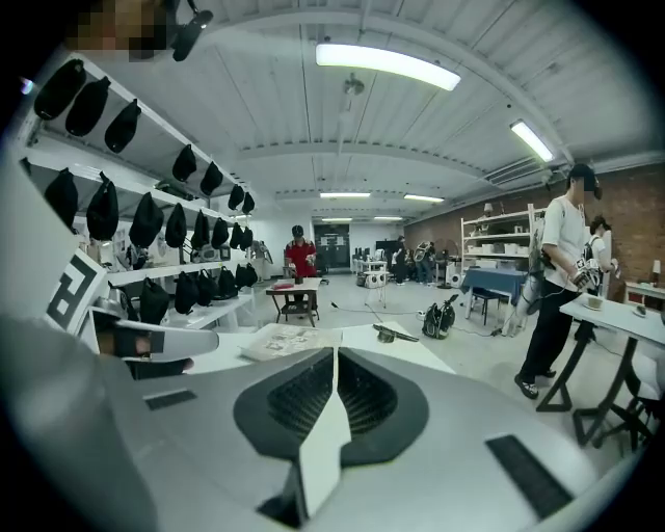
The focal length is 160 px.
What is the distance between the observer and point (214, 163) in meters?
0.91

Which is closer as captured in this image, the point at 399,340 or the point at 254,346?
the point at 254,346

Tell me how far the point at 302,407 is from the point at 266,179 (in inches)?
162.25

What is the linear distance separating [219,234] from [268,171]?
257.5 centimetres

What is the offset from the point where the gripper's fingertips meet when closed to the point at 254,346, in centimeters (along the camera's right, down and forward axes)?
(-22.3, 16.5, 27.7)

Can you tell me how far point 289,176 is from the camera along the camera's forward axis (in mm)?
3176

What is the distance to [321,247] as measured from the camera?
4.93 m

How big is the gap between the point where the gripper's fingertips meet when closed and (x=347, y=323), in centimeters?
231.9

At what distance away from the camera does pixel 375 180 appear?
353.5 centimetres

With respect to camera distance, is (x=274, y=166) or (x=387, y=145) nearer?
(x=387, y=145)

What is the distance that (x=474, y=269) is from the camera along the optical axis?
1.86m

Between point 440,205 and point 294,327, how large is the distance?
566.1 centimetres

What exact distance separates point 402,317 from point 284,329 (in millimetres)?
2334

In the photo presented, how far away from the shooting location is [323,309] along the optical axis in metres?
2.94

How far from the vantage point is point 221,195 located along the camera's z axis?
158.1 centimetres

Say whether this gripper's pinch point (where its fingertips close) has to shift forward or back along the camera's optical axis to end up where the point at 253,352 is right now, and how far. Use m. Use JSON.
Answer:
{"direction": "forward", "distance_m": 0.259}

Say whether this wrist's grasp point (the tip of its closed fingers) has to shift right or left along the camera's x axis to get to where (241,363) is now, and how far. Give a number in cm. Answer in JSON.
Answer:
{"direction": "left", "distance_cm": 25.6}

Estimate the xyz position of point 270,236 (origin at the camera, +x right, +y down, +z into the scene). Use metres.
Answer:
(-2.073, -1.024, 4.685)

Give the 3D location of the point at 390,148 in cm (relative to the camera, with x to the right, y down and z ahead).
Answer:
(92.6, -207.9, 222.8)

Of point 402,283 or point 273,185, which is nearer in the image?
point 273,185

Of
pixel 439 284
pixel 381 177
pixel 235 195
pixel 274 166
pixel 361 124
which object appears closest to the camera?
pixel 235 195

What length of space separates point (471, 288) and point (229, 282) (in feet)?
9.88

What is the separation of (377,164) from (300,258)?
8.053 feet

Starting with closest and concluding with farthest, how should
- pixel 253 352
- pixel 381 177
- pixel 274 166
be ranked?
pixel 253 352
pixel 274 166
pixel 381 177

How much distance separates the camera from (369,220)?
502.1 centimetres

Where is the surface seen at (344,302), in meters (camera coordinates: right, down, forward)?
(0.171, 0.717, 3.232)

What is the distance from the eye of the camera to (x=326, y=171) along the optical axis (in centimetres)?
312.4
